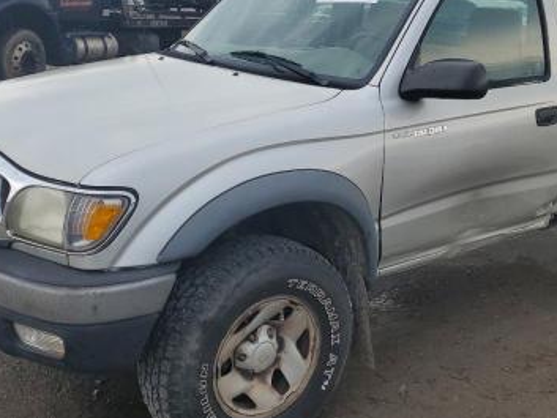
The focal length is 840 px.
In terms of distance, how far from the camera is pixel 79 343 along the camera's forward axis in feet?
8.65

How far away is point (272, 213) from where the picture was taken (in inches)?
123

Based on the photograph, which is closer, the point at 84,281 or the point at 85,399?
the point at 84,281

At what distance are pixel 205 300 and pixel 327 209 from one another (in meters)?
0.66

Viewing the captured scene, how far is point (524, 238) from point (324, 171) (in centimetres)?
307

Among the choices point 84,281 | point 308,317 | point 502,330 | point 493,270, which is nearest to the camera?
point 84,281

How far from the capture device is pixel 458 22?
3668 mm

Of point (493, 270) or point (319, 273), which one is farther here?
point (493, 270)

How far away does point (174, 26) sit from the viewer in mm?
13473

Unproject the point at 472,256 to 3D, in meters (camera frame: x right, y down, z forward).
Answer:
(1.24, 0.30, 5.33)

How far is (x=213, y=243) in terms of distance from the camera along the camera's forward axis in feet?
9.62

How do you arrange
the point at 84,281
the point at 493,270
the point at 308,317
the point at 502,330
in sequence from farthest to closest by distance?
the point at 493,270
the point at 502,330
the point at 308,317
the point at 84,281

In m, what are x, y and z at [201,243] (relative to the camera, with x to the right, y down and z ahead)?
(-0.25, 0.11, 2.72)

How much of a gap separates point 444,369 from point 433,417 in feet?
1.44

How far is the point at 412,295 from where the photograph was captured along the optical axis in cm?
468

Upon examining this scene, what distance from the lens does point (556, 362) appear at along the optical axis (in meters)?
3.89

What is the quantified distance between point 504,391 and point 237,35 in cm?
201

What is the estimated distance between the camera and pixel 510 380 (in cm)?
370

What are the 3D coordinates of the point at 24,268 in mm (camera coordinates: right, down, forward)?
(-805, 190, 2694)

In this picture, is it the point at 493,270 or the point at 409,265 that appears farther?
the point at 493,270

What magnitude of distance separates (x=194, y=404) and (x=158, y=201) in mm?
695

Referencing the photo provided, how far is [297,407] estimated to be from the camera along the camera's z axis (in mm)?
3110

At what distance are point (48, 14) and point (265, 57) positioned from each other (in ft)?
29.0
